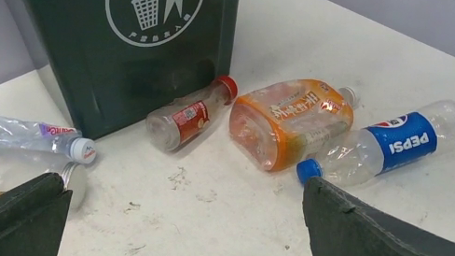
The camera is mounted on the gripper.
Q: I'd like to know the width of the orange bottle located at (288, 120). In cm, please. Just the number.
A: 16.0
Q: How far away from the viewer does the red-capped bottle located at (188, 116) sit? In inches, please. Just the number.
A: 20.5
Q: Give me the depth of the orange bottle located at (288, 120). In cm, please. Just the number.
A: 50.9
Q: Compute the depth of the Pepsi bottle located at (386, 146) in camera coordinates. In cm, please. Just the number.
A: 47.5
